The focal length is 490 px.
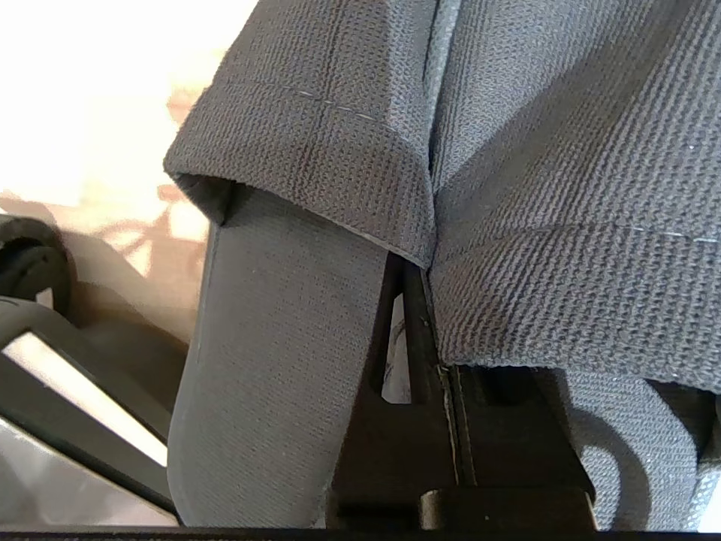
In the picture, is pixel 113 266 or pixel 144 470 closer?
pixel 144 470

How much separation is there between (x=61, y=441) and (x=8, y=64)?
327 mm

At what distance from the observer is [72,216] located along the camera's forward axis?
1.506 feet

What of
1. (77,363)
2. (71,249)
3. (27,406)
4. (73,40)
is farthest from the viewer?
(71,249)

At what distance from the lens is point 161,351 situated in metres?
0.479

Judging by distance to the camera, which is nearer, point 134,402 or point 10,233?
point 134,402

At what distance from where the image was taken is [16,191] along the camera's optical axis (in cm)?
45.2

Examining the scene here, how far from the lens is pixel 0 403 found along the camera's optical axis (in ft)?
0.819

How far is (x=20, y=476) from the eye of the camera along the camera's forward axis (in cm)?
25.9

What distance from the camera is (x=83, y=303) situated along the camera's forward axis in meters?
0.492

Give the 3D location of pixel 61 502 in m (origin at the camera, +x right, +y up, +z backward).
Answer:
(-0.160, -0.125, -0.268)

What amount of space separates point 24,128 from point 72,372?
0.837 feet

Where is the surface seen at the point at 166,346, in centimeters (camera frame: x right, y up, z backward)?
(-19.2, -7.5, -49.4)

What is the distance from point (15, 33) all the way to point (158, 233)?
7.42 inches

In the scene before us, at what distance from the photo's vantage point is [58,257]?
45.8 centimetres

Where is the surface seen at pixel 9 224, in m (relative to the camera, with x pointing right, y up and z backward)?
(-0.292, 0.039, -0.419)

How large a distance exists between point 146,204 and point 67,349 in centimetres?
18.0

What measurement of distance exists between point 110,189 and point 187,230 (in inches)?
2.91

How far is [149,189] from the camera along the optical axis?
446mm

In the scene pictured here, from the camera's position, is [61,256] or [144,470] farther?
[61,256]

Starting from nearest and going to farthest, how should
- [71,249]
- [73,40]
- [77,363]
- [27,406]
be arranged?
[27,406] < [77,363] < [73,40] < [71,249]

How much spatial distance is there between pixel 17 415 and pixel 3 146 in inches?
11.58

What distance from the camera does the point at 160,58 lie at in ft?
1.327
